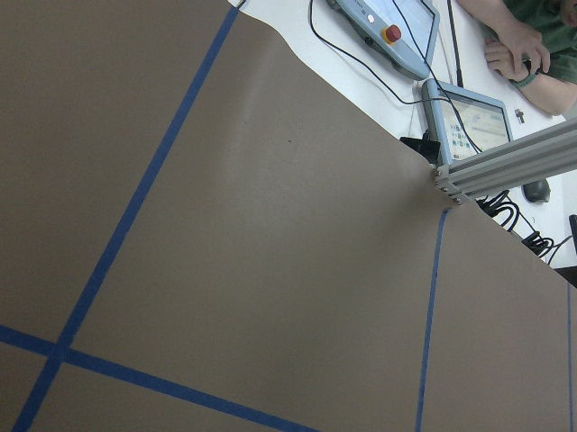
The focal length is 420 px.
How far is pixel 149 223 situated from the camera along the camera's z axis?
14.34 inches

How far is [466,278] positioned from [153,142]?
48.4 centimetres

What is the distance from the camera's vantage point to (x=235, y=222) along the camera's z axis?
415 millimetres

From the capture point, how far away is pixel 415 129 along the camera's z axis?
814mm

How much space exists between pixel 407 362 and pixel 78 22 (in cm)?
50.1

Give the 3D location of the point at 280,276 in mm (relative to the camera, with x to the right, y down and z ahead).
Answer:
(-8, 60, 432)

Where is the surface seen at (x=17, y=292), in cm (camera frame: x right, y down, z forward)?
(-19.3, 5.3, 29.7)

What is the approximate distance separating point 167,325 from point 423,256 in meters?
0.366

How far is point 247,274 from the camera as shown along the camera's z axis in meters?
0.410

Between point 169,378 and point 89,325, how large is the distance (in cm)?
7.8

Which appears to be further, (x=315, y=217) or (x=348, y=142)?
(x=348, y=142)

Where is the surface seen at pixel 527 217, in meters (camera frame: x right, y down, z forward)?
(0.581, -0.003, 1.019)

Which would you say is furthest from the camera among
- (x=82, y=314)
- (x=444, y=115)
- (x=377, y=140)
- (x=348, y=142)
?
(x=444, y=115)

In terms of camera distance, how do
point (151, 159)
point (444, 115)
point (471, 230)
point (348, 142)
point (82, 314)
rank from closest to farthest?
point (82, 314) < point (151, 159) < point (348, 142) < point (471, 230) < point (444, 115)

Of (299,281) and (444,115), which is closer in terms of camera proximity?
(299,281)

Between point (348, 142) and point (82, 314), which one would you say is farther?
point (348, 142)

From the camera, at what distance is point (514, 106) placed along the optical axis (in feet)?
3.676

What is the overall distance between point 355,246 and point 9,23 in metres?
0.399

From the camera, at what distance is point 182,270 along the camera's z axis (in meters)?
0.372

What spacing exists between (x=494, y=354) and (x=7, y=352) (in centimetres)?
61.2

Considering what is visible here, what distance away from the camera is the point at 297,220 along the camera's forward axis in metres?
0.462

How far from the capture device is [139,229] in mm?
358

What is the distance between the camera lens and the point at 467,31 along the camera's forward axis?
1.059 metres
